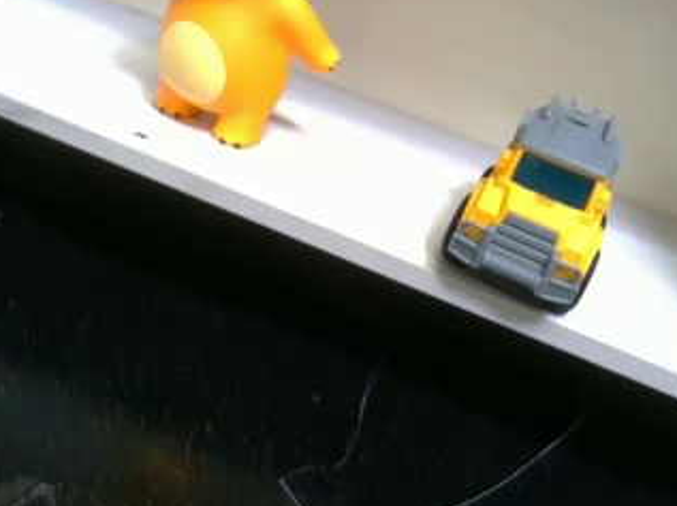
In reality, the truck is 0.055 metres wide.
